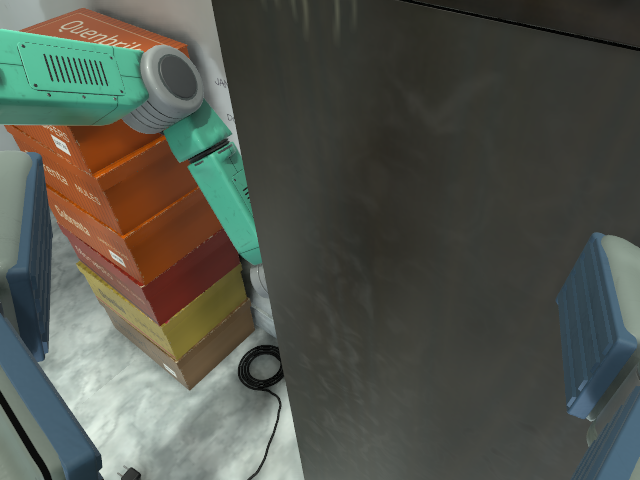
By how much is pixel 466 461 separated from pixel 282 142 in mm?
317

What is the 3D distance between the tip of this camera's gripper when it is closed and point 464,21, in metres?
0.152

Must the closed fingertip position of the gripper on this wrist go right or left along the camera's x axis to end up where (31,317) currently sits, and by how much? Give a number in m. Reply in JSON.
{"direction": "left", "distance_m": 0.050}

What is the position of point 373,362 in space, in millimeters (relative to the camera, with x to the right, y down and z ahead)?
(47, 109, 462)

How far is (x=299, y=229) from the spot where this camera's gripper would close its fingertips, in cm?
28.9

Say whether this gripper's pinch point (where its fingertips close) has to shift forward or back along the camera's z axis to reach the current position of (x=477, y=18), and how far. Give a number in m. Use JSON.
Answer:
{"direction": "forward", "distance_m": 0.098}

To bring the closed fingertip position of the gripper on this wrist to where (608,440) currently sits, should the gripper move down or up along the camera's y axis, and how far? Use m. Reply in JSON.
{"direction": "down", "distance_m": 0.031}

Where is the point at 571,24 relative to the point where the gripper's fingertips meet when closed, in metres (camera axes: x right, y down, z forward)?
(0.095, -0.081, 0.073)

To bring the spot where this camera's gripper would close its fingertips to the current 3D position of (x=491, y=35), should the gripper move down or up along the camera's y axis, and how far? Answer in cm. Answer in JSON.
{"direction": "up", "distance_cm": 8.7}

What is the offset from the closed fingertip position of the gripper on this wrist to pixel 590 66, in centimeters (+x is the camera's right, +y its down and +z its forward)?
(10.6, -6.7, 7.9)

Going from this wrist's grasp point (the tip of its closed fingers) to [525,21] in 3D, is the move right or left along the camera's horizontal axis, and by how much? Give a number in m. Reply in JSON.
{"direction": "right", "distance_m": 0.082}

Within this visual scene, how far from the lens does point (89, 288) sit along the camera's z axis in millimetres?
1666

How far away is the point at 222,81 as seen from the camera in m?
0.967

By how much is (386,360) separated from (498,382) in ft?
0.352

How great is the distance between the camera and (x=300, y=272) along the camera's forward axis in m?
0.455

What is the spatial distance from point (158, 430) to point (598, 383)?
1.359m

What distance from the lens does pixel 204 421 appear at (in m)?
1.310

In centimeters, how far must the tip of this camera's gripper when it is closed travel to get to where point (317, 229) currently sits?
27.2

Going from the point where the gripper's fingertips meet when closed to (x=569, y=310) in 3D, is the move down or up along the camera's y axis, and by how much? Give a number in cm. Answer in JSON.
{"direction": "down", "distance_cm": 1.8}

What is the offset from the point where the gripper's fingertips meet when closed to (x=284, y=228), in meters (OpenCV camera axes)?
(-0.031, -0.008, 0.303)
